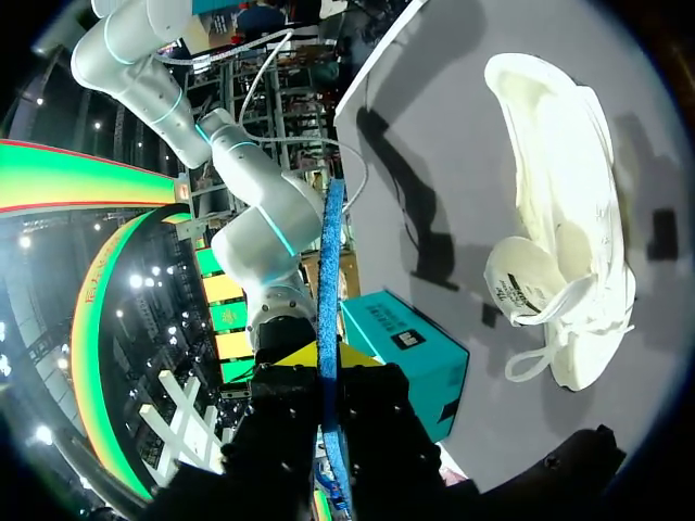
The photo places the surface at <389, 352> at a depth of 0.389 m.
The vector from the surface at <389, 352> to the surface at <273, 341> has a length of 0.262 m.
The 3D distance between the surface at <197, 419> and the surface at <402, 197> comes to 6.829 m.
In terms of distance to the camera, between the surface at <513, 138> and the surface at <273, 341> the larger belongs to the surface at <273, 341>.
